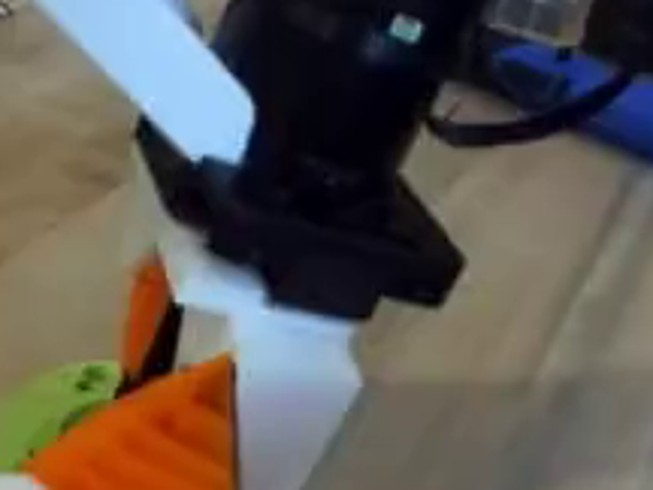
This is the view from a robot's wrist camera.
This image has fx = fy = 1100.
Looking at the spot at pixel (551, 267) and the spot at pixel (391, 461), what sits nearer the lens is the spot at pixel (391, 461).
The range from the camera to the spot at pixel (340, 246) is 25.6 cm.
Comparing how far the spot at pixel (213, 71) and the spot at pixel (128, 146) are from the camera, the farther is the spot at pixel (128, 146).
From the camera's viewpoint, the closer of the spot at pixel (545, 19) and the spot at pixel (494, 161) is the spot at pixel (494, 161).
